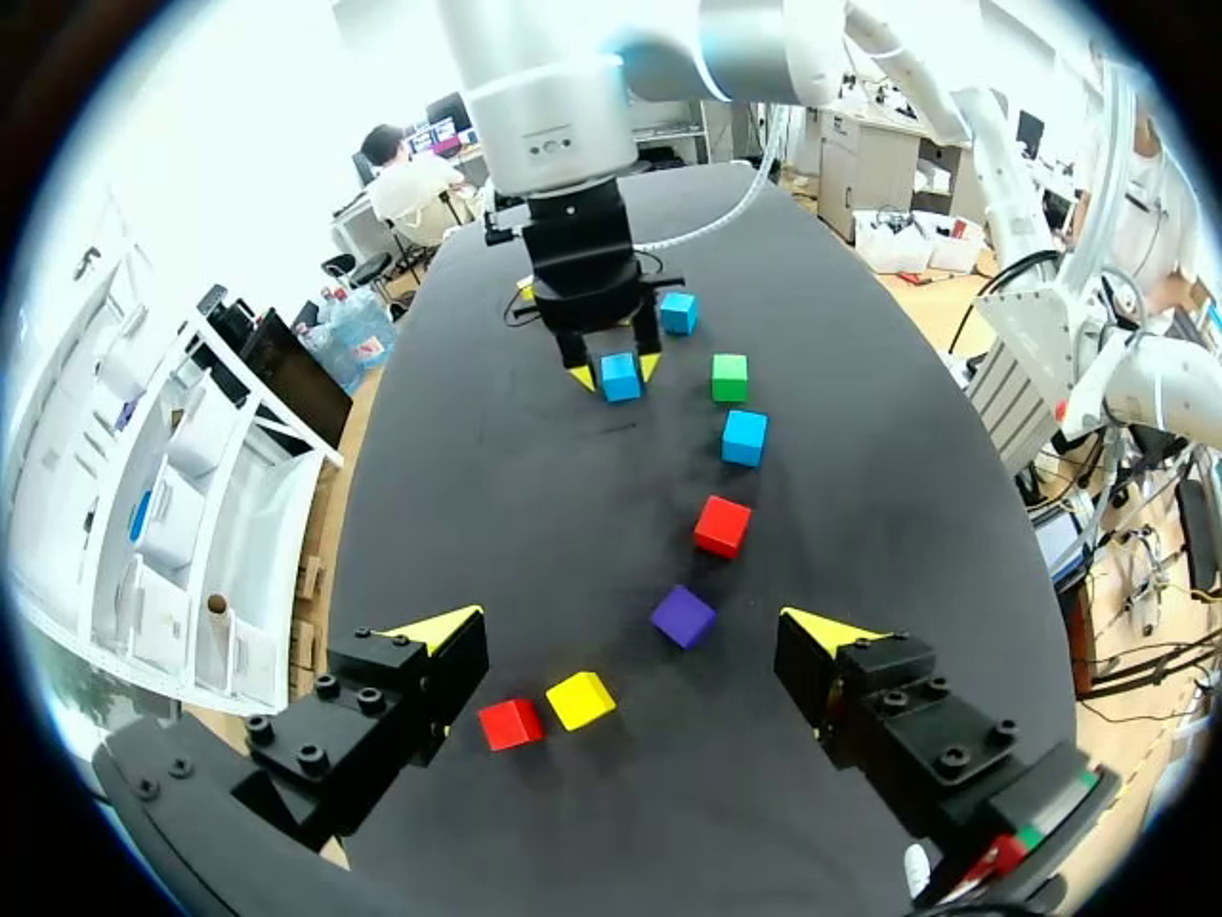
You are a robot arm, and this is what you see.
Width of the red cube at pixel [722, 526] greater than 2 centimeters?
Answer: yes
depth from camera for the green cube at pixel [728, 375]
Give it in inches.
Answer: 12.9 inches
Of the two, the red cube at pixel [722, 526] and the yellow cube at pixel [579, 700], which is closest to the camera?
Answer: the yellow cube
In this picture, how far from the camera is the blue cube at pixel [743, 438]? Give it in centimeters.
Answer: 29.3 centimeters
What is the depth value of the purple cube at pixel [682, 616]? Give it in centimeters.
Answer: 23.6 centimeters
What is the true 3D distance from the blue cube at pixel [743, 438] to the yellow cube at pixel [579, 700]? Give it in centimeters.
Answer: 21.6 centimeters
